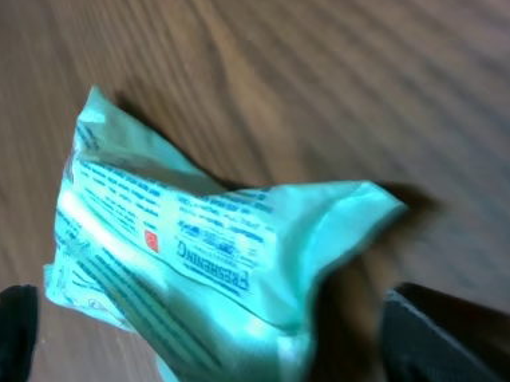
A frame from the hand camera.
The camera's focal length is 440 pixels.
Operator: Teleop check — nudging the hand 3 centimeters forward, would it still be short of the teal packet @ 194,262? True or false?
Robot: False
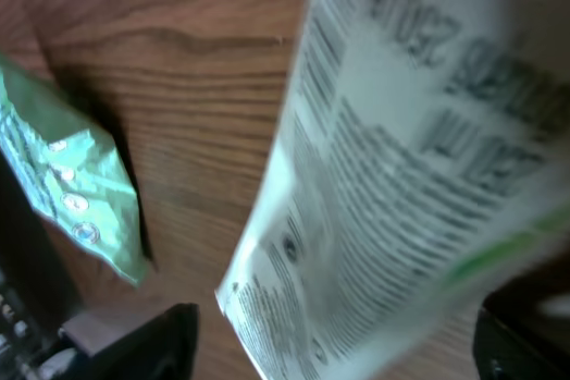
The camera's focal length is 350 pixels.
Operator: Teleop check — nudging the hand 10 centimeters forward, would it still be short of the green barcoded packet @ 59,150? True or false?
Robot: False
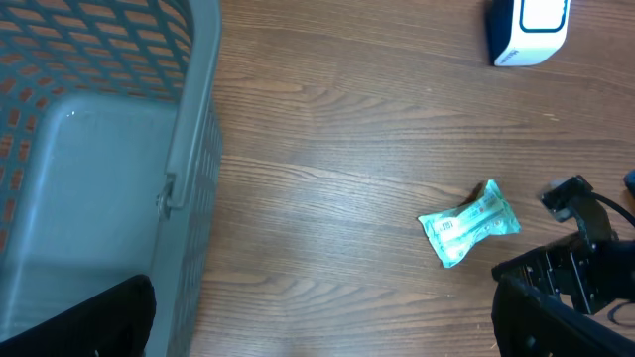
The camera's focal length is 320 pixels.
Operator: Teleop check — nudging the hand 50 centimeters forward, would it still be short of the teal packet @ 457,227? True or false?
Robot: False
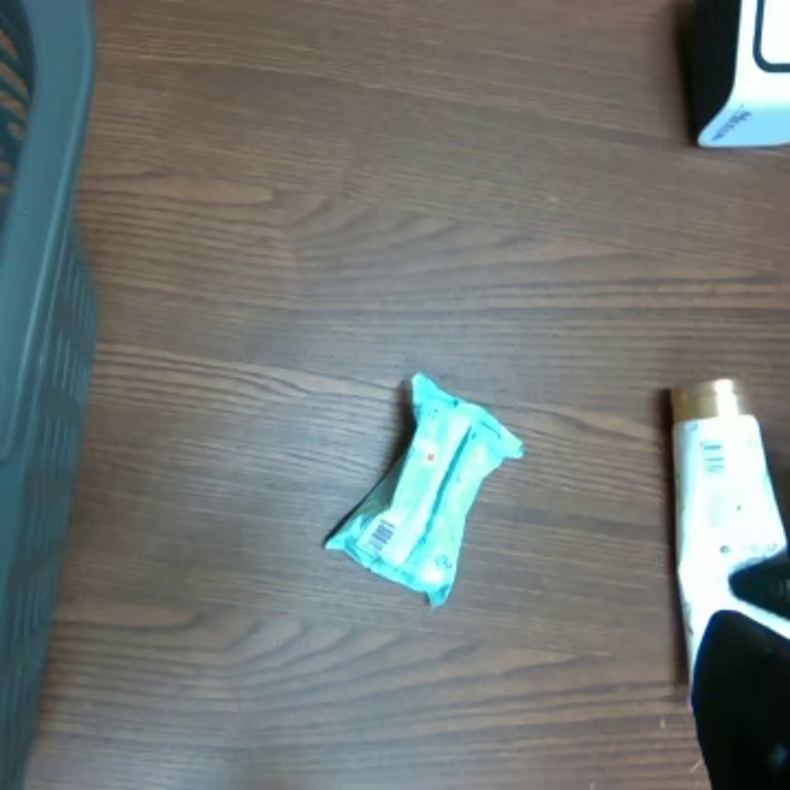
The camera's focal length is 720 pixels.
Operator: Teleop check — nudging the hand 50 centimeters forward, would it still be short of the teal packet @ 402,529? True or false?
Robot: False
